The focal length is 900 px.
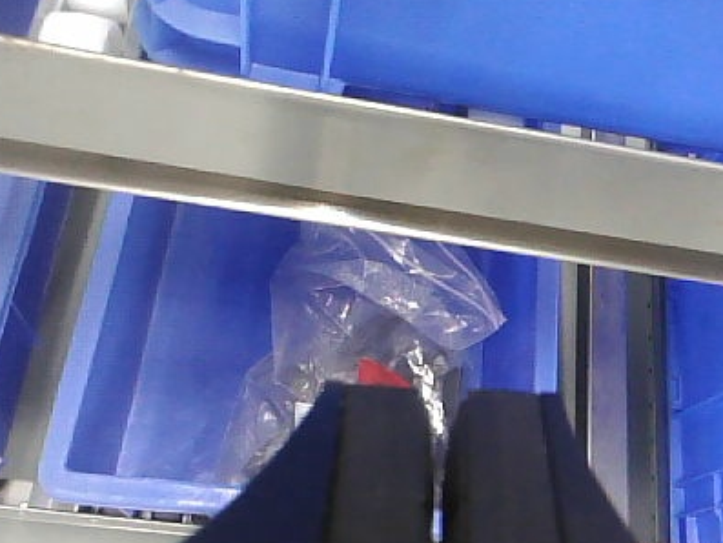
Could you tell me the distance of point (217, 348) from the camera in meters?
0.803

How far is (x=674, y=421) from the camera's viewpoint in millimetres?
789

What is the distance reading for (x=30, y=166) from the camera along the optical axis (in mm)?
309

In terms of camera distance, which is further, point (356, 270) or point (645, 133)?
point (356, 270)

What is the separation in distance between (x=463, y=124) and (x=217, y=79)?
0.262 feet

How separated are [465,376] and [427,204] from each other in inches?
20.39

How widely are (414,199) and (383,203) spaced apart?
0.010 metres

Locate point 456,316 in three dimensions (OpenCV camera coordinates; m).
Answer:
(0.080, 0.038, 0.750)

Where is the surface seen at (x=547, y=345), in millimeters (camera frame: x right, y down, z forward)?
(149, 59, 713)

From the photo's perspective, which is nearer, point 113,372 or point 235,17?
point 235,17

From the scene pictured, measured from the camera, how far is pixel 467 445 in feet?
0.335

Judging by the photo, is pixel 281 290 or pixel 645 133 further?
pixel 281 290

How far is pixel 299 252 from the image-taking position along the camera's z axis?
0.801 meters

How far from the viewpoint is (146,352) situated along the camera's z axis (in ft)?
2.613

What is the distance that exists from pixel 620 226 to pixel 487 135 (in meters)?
0.060

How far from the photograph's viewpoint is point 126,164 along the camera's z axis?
1.028ft

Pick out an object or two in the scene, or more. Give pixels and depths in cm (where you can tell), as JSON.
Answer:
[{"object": "crumpled clear plastic bag", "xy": [374, 323]}, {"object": "rail", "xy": [403, 166], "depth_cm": 29.8}]

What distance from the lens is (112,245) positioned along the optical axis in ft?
2.322
